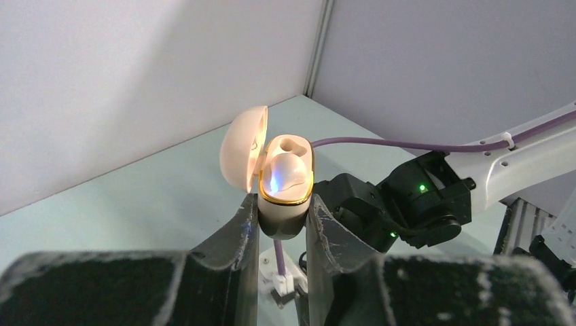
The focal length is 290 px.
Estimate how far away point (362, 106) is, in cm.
98.3
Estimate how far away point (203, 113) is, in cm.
74.7
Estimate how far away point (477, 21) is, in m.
0.695
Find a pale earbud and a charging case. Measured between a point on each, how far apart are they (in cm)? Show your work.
Pale earbud: at (289, 173), depth ≈ 11.8 cm
Charging case: at (248, 159), depth ≈ 11.2 cm
Gap across the image ≈ 1.6 cm
Depth gap = 11.8 - 11.2 = 0.6 cm
Total distance = √(gap across the image² + depth gap²) = √(1.6² + 0.6²) = 1.7 cm
